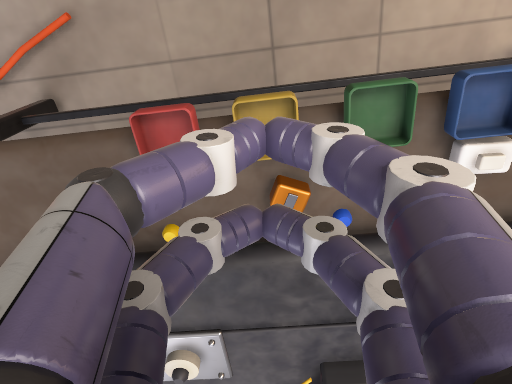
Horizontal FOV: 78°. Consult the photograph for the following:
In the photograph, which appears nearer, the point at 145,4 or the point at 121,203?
the point at 121,203

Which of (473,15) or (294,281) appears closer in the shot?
(294,281)

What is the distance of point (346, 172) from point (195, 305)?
0.444 meters

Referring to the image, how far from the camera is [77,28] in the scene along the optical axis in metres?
1.071

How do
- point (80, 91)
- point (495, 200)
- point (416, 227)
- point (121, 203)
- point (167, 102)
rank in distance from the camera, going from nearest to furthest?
point (416, 227)
point (121, 203)
point (495, 200)
point (167, 102)
point (80, 91)

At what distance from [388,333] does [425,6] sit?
1215 mm

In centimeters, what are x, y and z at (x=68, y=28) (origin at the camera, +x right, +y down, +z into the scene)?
(-63.6, -55.5, 107.2)

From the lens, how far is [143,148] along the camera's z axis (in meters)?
0.422

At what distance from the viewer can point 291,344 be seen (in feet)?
1.778

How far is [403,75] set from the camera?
0.930 meters

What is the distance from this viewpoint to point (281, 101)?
40.4cm

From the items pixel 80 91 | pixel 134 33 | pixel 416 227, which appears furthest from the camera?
pixel 80 91

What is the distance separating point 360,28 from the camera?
1.053 metres

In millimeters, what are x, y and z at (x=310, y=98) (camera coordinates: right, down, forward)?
(202, -346, 1169)

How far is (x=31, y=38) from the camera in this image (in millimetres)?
1056

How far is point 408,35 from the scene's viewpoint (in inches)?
41.75

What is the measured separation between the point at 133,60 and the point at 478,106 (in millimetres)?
1073

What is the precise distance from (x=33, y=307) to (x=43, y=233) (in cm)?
2.6

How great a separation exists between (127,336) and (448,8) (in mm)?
1295

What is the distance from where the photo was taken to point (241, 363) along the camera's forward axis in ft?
1.875

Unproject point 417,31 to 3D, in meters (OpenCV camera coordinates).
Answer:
(0.539, -0.536, 1.054)

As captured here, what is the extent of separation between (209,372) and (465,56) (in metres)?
1.244
